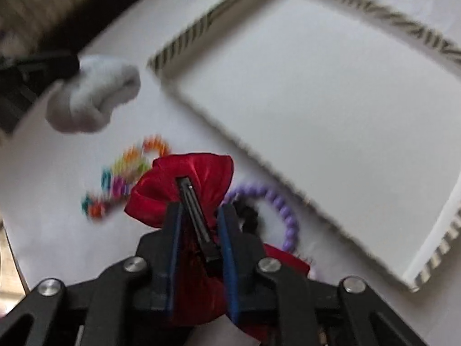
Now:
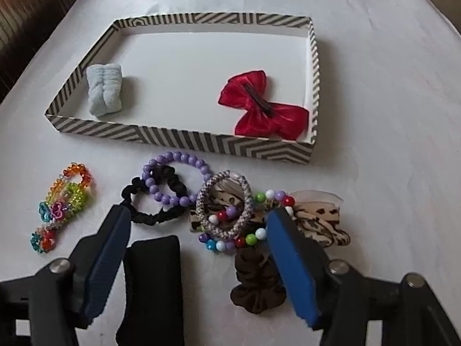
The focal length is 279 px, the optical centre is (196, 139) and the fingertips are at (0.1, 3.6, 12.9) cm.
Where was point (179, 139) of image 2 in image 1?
[280, 185]
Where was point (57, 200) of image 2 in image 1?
[123, 173]
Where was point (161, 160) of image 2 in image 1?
[251, 193]
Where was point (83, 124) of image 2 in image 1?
[183, 96]
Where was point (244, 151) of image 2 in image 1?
[342, 240]
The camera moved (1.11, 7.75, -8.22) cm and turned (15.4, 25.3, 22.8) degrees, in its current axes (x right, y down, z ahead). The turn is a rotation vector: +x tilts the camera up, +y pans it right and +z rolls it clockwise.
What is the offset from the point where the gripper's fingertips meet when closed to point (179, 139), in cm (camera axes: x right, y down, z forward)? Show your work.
In image 1: (280, 185)
Lens distortion: small
Without the rotation = (280, 185) rotated by (-15.4, -25.3, -22.8) degrees = (185, 249)
Shift in y = 249 - 139 = 110 px
Pixels from centre = 249 - 139 = 110 px
Depth = (focal length × move down - pixels from centre × move ahead) / shift = (279 × 7.75 - 110 × (-8.22)) / 110 = (2162.25 - (-904.2)) / 110 = 3066.45 / 110 = 27.9 cm
Right of the camera = (x - centre x) × depth / focal length = (179 - 196) × 27.9 / 279 = -1.7 cm
Down from the camera = (y - centre y) × depth / focal length = (139 - 139) × 27.9 / 279 = 0.0 cm
Offset = (right, down, depth) - fingertips = (-1.7, 0.0, 27.9) - (0.1, 3.6, 12.9) = (-1.8, -3.6, 15.0) cm
If I closed now, would that point be between the fingertips? no
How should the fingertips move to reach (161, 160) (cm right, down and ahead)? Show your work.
In image 1: (251, 193)
Lens distortion: small
Without the rotation = (251, 193) rotated by (-15.4, -25.3, -22.8) degrees = (162, 273)
Shift in y = 273 - 160 = 113 px
Pixels from centre = 273 - 139 = 134 px
Depth = (focal length × move down - pixels from centre × move ahead) / shift = (279 × 7.75 - 134 × (-8.22)) / 113 = (2162.25 - (-1101.48)) / 113 = 3263.73 / 113 = 28.9 cm
Right of the camera = (x - centre x) × depth / focal length = (161 - 196) × 28.9 / 279 = -3.6 cm
Down from the camera = (y - centre y) × depth / focal length = (160 - 139) × 28.9 / 279 = 2.2 cm
Offset = (right, down, depth) - fingertips = (-3.6, 2.2, 28.9) - (0.1, 3.6, 12.9) = (-3.7, -1.4, 16.0) cm
If I closed now, would that point be between the fingertips? no
